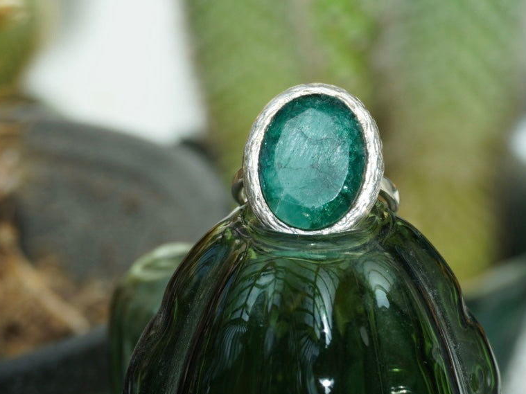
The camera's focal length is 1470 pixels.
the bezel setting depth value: 17.0 centimeters.
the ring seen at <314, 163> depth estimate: 17.0 centimeters.
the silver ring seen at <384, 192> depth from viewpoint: 17.5 centimeters.
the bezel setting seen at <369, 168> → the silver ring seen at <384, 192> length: 0.7 centimeters.
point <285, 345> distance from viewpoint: 16.1 centimeters.
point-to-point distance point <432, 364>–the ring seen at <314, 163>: 2.7 centimeters.
